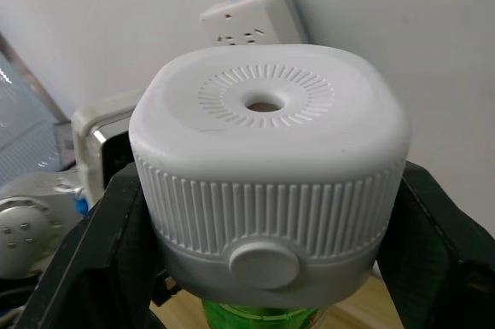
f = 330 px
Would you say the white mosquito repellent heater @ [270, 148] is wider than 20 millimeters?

yes

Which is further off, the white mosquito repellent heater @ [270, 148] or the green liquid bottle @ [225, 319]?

the green liquid bottle

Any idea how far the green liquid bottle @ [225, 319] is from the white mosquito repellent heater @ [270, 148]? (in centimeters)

5.2 centimeters

